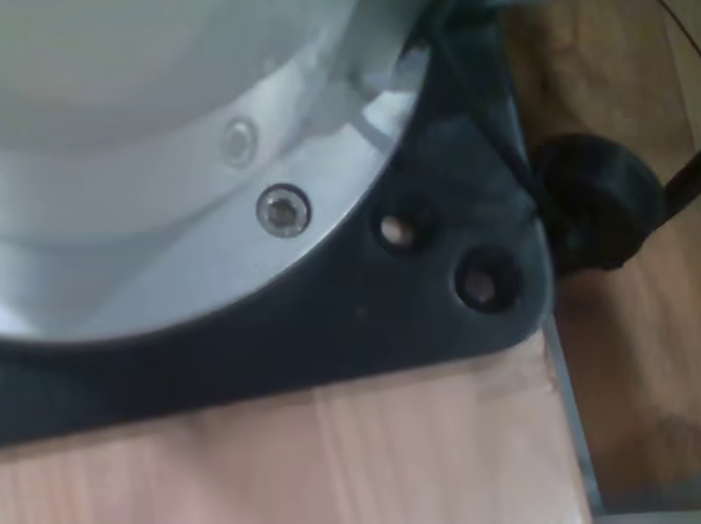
Query: Guess how far the black knob is from the lens. Use m. A rough figure will do.
Result: Its depth is about 0.19m.
Query: Grasp planning: width of the black knob? Use m. A rough figure will do.
Result: Close to 0.02m.
